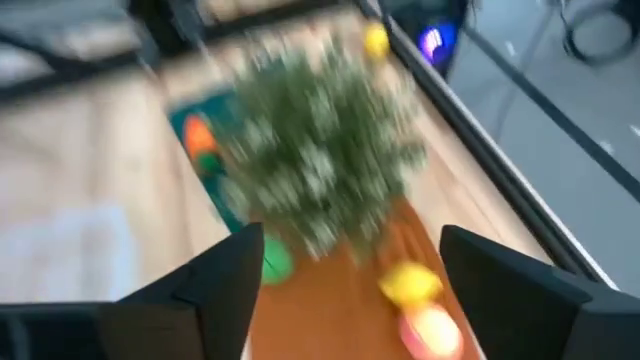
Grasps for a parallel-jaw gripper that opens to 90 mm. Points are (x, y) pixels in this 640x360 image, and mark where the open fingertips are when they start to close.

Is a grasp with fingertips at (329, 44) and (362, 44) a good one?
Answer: No

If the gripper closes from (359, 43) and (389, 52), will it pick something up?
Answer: Yes

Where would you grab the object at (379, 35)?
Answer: [[358, 47], [391, 47]]

